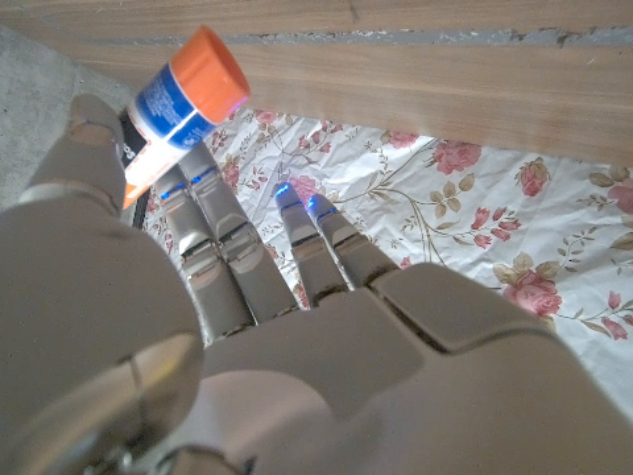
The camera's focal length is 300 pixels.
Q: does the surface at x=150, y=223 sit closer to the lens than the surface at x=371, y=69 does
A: no
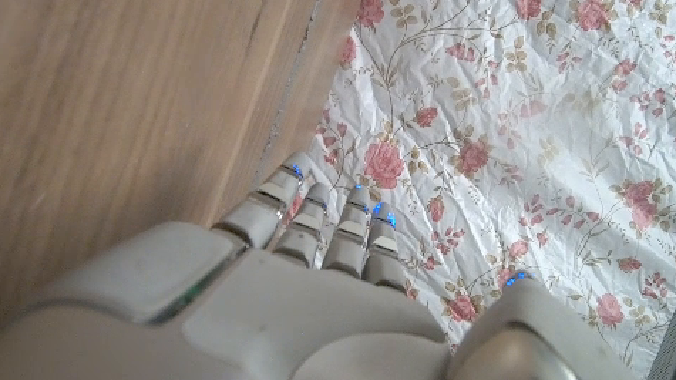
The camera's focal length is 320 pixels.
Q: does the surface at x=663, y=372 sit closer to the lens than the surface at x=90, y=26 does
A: no
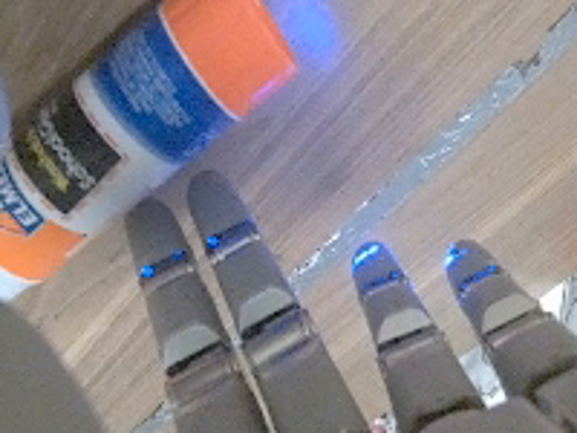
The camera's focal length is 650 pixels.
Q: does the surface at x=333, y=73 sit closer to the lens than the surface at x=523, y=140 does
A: yes
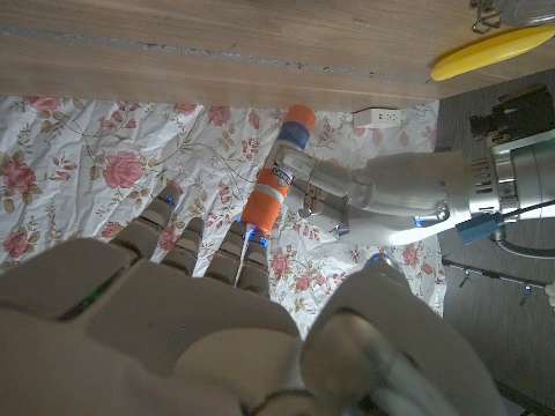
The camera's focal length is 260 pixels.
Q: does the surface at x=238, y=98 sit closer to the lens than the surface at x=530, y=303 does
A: yes
